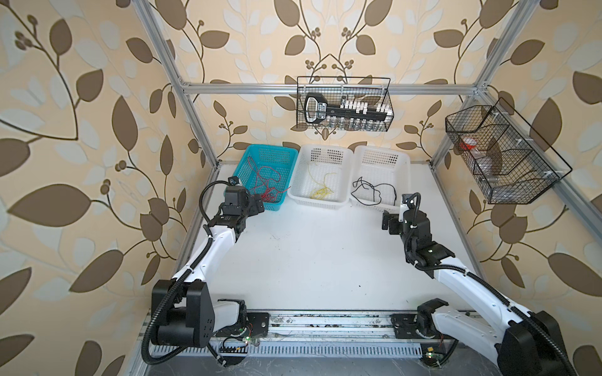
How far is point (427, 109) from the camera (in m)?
1.014
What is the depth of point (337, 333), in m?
0.742
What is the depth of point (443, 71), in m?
0.886
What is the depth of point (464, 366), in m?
0.686
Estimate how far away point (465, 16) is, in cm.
76.3
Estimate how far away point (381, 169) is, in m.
1.181
